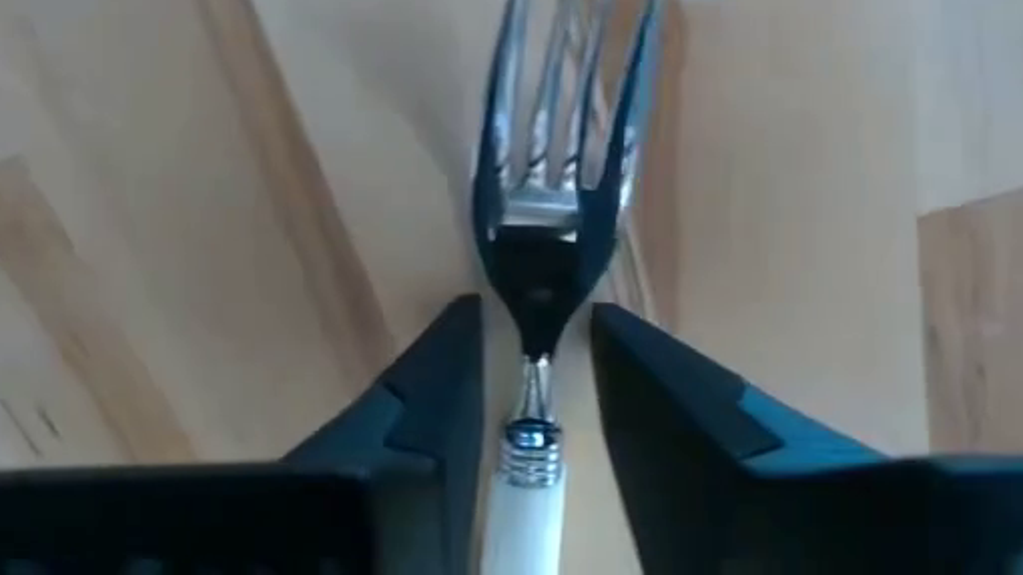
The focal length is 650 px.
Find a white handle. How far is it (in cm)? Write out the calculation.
Location: (526, 507)
Opposite edges: (488, 519), (562, 526)
Size in the image = sqrt((562 - 488)^2 + (526 - 519)^2) = 74 px
Actual size ≈ 1.2 cm
Depth = focal length * actual size / size in the image = 650 * 1.2 / 74 = 10.5 cm
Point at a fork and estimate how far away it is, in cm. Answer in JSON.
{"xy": [548, 205], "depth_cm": 8.6}
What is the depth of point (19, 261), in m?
0.10
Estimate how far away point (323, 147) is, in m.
0.09
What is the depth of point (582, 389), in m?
0.10
